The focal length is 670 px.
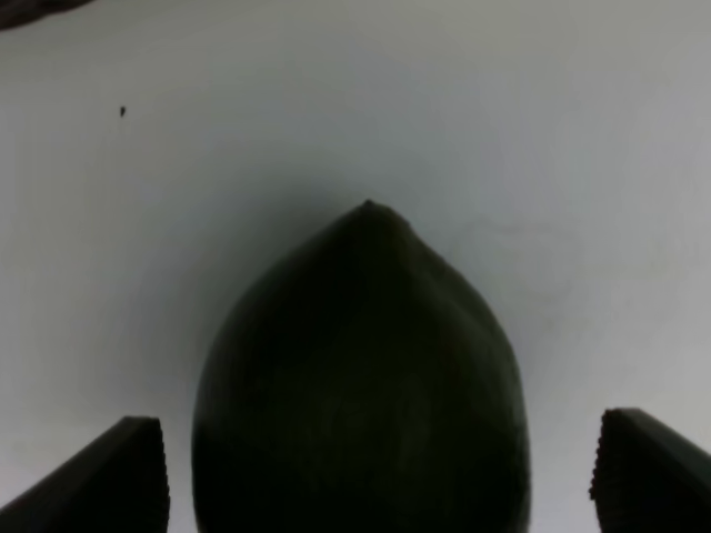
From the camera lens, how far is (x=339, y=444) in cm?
9.6

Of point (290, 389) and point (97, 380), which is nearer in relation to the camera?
point (290, 389)

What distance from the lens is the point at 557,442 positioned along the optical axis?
15.7 centimetres

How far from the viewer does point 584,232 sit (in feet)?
0.486

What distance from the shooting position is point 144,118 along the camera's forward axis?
131 mm

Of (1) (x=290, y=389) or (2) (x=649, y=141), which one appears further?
(2) (x=649, y=141)

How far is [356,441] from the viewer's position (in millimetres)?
95

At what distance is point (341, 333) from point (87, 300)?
0.212ft

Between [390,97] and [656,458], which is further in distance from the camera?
[390,97]

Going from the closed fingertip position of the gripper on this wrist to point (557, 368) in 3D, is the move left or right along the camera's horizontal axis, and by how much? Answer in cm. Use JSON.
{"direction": "right", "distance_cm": 4.1}

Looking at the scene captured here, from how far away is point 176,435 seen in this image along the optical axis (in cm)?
14.5

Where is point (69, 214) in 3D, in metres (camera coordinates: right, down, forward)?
(-0.057, -0.011, 0.132)

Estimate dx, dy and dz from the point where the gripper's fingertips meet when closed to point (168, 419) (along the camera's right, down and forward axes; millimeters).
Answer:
(-44, 2, 20)

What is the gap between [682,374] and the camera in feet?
0.518

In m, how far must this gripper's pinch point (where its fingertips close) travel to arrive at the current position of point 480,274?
0.044

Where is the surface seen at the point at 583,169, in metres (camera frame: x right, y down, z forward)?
(0.047, -0.021, 0.144)

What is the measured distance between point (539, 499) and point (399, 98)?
9.7cm

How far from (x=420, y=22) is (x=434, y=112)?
0.018 metres

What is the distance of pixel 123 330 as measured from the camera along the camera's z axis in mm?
138

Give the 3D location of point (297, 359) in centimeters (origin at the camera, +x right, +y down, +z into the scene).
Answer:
(-0.9, 1.3, 9.9)

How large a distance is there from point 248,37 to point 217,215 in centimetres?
3.5

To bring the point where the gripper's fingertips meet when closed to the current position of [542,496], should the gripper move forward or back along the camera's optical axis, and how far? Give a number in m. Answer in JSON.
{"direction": "forward", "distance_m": 0.035}

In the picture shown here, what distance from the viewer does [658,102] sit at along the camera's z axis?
14.3 centimetres

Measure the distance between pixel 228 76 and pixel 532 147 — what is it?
0.064 metres

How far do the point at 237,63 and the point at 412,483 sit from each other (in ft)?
0.280
